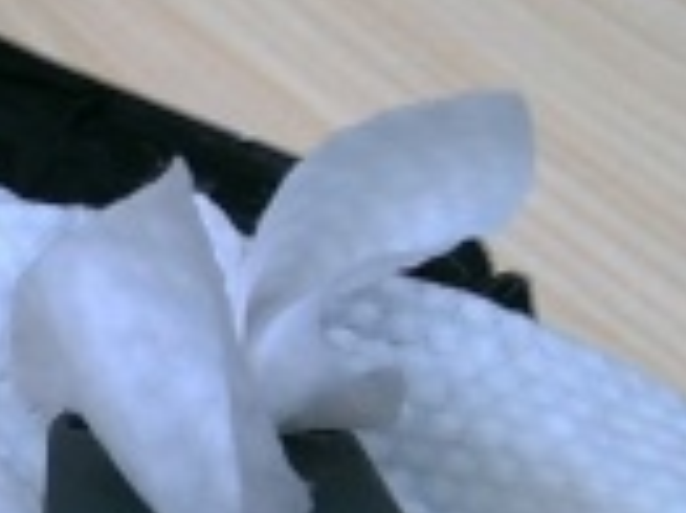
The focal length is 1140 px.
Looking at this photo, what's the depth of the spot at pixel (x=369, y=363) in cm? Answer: 10 cm.
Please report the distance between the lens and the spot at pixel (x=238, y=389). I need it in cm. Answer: 9 cm.
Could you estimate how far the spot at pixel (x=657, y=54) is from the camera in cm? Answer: 23 cm.
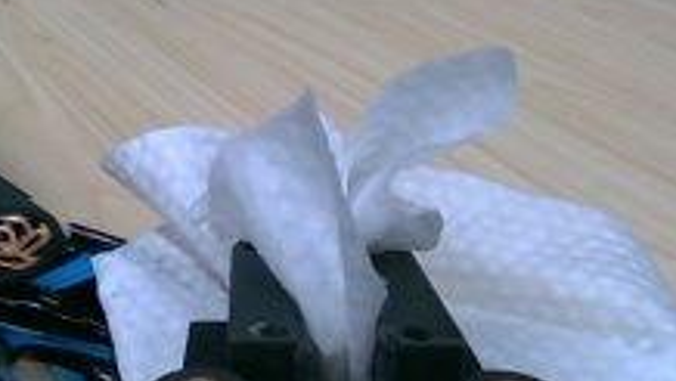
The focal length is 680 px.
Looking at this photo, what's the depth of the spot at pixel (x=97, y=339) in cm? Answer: 14 cm.
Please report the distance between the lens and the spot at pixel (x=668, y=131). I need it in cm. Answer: 28 cm.
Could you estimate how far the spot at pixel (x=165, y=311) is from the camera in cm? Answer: 10 cm.
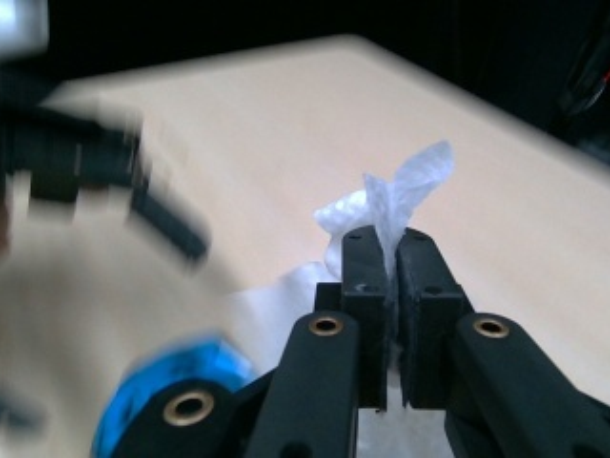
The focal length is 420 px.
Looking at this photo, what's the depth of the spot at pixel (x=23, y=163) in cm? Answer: 17 cm.
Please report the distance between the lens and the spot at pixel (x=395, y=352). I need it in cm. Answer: 8 cm.
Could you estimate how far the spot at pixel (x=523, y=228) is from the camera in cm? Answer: 32 cm.
